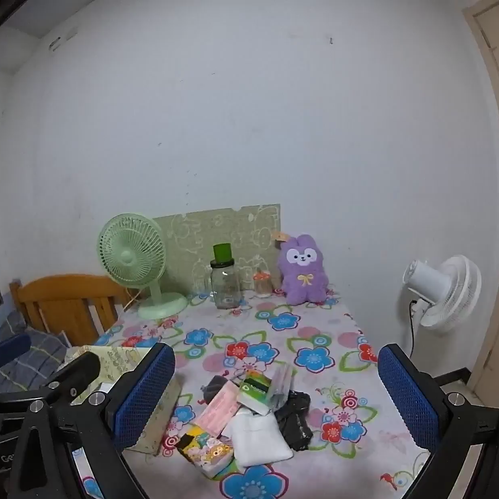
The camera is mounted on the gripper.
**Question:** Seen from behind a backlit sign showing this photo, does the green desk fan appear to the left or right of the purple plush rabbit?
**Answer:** Right.

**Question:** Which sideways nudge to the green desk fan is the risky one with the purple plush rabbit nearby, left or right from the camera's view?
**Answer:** Right.

